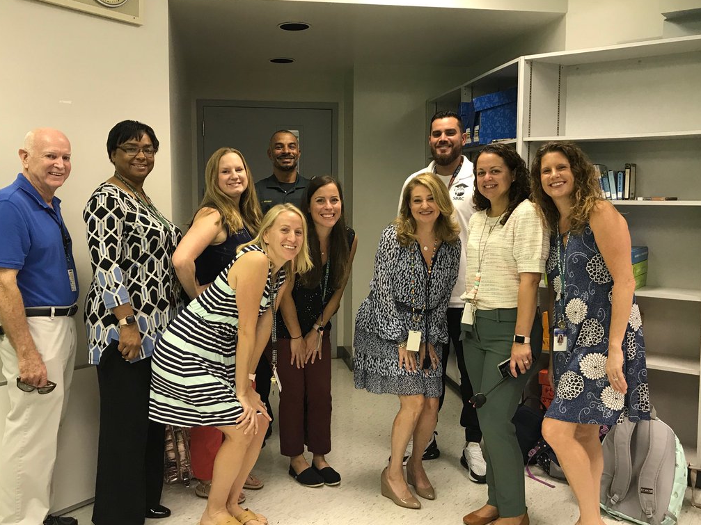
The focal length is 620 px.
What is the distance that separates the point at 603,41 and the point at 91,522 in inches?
139

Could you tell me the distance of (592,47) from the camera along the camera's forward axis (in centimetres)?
350

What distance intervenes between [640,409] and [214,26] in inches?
122

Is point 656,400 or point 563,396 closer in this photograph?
point 563,396

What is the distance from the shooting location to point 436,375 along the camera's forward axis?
277cm

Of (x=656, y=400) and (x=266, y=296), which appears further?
(x=656, y=400)

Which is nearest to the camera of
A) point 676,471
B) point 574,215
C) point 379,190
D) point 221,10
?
point 574,215

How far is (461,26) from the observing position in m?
3.86

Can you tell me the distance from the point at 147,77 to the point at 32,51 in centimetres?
55

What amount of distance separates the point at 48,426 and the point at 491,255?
1.86 metres

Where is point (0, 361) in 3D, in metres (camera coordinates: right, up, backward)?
(-1.47, -0.42, -2.58)

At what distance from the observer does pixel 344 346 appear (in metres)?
5.40

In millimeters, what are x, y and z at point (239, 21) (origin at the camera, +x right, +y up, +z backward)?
(-668, 1443, -3681)

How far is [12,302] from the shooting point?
2.20 metres

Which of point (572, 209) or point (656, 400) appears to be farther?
point (656, 400)

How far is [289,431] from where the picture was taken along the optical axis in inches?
120

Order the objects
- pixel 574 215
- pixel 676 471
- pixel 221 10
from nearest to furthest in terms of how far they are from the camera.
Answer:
1. pixel 574 215
2. pixel 676 471
3. pixel 221 10

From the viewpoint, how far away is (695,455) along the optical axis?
3065mm

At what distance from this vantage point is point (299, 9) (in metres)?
3.45

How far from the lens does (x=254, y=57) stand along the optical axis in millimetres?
4702

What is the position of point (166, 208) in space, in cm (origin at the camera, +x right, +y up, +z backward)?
(-96, 28, -319)

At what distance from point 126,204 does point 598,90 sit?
2.64 m

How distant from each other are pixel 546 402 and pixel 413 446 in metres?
0.92
